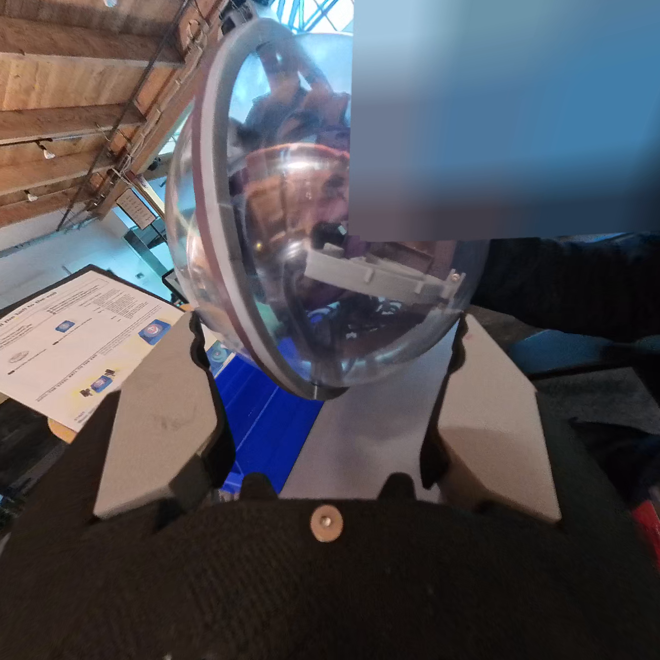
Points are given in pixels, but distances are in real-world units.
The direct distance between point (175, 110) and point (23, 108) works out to 5.8 ft.
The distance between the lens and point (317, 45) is 0.3 ft.
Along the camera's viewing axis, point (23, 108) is 10.9 ft out.
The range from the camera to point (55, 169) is 14.7 ft.
